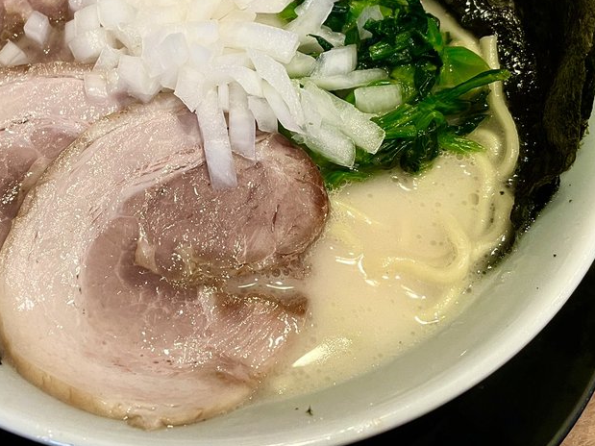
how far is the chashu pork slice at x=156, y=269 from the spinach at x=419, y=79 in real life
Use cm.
Taking depth into account, the spinach at x=419, y=79 and the chashu pork slice at x=156, y=269 are 9.3 cm apart.

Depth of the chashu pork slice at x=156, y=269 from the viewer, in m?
From where the picture was taken, the chashu pork slice at x=156, y=269 is about 0.244 m away.

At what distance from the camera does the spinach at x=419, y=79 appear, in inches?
The depth of the spinach at x=419, y=79 is 10.9 in.

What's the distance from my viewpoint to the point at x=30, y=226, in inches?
Along the camera's viewing axis, the point at x=30, y=226 is 9.5 in out.

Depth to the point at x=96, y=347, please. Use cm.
The point at x=96, y=347 sits 23.4 cm from the camera.

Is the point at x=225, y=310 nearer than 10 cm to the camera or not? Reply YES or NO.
NO

